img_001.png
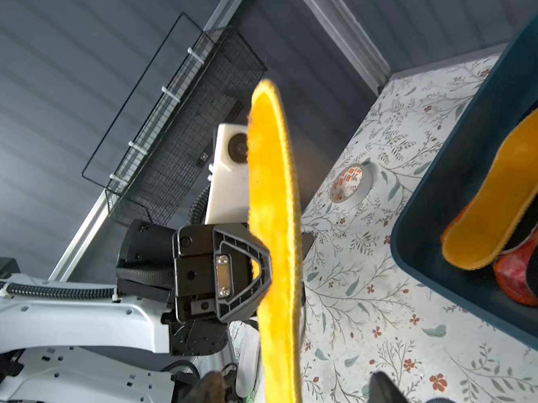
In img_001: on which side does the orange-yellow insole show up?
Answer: Right.
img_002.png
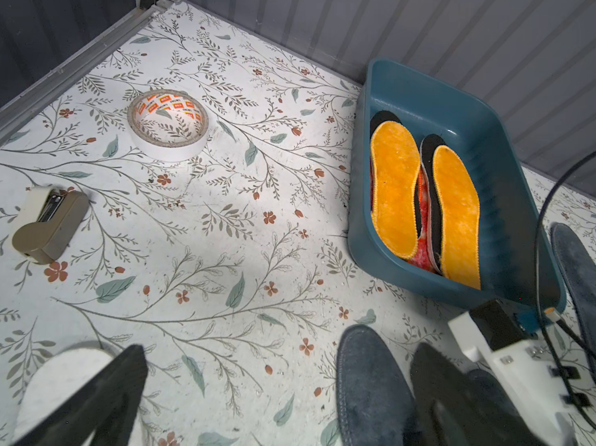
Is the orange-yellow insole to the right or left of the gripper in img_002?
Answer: Right.
